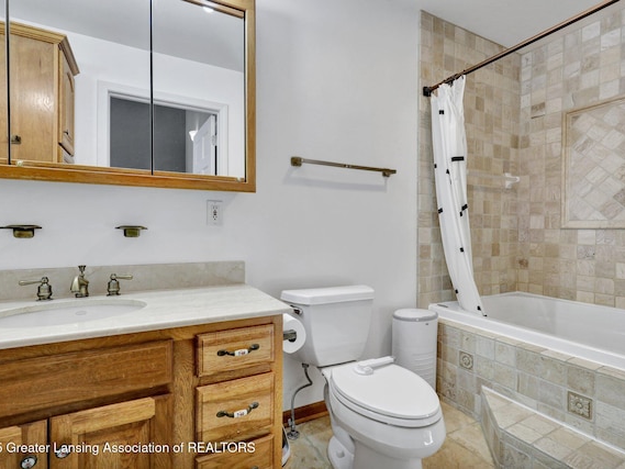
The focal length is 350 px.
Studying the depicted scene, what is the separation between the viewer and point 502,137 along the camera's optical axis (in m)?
2.77

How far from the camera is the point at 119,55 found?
1.43 metres

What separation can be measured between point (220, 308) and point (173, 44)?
3.80 ft

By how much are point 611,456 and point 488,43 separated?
271 cm

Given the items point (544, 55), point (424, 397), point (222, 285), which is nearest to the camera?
point (424, 397)

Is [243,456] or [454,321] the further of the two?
[454,321]

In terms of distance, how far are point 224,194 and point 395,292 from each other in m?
1.25

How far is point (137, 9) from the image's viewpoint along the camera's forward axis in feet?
4.81

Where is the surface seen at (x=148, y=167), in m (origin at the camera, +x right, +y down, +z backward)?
(-0.67, -0.28, -1.46)

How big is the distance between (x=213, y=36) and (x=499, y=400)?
2.27 m

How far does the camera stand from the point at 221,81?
162 cm

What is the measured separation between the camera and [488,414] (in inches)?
69.6

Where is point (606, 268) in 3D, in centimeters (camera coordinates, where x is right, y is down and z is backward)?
(199, 23, -231)

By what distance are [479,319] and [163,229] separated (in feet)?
5.80

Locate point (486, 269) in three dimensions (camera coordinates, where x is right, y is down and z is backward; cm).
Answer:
(135, 27, -268)

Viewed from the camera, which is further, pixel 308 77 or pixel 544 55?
pixel 544 55

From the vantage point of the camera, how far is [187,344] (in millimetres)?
1087

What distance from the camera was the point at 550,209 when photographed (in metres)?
2.65

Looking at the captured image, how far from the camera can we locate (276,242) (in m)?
1.85

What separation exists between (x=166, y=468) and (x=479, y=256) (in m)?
2.39

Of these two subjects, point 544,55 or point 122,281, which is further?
point 544,55

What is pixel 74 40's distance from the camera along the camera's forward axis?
4.46ft

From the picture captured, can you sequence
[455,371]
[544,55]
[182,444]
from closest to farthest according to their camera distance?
[182,444], [455,371], [544,55]
